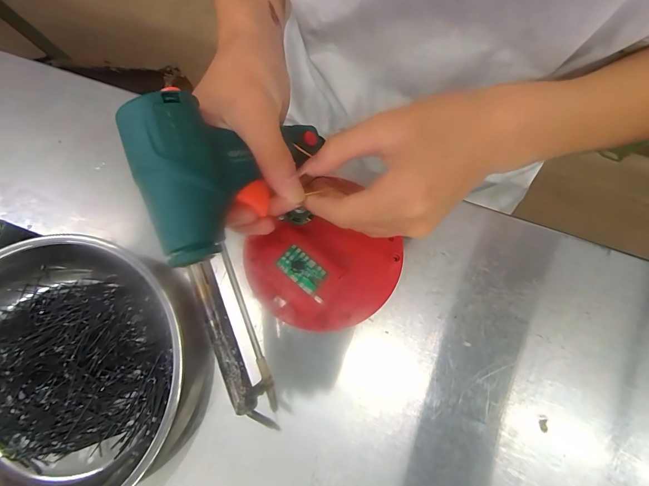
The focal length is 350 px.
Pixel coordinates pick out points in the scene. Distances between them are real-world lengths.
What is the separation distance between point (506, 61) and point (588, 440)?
28.4 centimetres

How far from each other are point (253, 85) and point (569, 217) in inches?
44.09

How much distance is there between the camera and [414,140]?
0.202 m

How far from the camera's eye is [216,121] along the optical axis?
0.715ft

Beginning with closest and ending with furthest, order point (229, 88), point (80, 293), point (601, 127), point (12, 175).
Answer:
point (229, 88) → point (601, 127) → point (80, 293) → point (12, 175)

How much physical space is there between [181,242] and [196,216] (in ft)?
0.050

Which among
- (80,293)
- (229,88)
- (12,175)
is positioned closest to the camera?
(229,88)

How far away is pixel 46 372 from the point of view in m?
0.249

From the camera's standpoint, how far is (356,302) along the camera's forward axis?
0.270m

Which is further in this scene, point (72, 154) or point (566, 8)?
point (72, 154)

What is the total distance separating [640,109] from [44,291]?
0.460m

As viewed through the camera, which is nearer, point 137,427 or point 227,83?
point 227,83

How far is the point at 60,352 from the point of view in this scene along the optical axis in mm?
252

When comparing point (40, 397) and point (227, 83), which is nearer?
point (227, 83)

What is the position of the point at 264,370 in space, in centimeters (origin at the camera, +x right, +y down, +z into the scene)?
(-3.5, 7.5, 20.6)

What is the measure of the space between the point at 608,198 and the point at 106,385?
4.237 feet

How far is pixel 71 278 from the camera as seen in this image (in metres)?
0.278

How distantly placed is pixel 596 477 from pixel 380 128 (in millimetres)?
274

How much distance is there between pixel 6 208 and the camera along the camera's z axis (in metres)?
0.302

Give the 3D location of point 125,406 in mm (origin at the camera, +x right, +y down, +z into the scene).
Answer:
(-144, 119, 255)

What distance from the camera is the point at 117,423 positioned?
0.251m

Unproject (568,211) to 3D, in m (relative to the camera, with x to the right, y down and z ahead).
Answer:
(0.725, -0.094, 1.047)

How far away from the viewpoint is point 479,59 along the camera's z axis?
283mm
